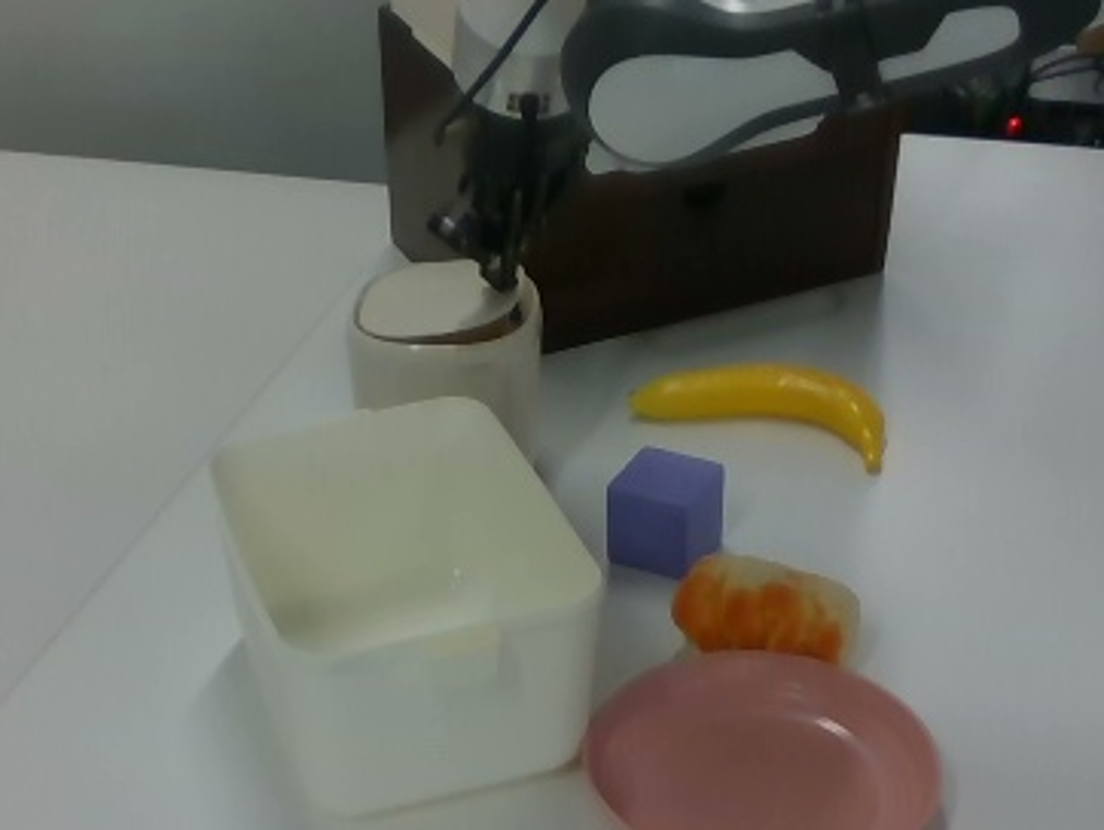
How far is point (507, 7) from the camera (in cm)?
102.4
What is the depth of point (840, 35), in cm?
89.4
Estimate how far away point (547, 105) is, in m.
1.076
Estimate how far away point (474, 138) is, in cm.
112.5
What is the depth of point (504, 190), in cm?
116.4
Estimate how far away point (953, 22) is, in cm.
87.8
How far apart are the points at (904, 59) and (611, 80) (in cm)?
14.2
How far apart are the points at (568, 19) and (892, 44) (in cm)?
20.6
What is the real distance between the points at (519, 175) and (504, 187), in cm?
3.1
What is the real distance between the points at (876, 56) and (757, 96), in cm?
6.0
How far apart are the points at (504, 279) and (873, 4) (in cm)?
40.1
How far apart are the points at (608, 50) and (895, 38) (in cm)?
13.9
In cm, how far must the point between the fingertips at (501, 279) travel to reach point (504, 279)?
1.7
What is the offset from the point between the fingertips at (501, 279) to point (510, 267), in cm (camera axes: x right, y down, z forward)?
0.4, -0.4, -2.6
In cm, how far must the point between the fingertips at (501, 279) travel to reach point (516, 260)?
2.7
